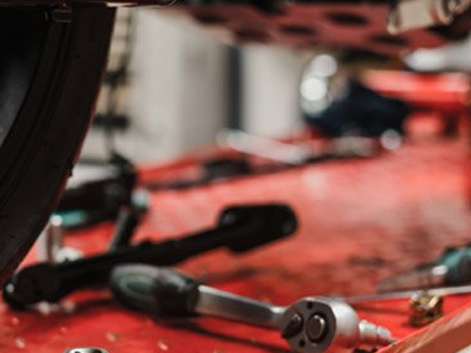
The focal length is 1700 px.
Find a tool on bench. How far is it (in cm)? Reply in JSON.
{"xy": [157, 253], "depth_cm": 156.0}
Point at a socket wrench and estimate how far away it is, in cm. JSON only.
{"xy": [292, 321], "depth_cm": 128.6}
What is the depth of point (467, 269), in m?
1.50
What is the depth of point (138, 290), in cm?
141.9
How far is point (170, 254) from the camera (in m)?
1.57
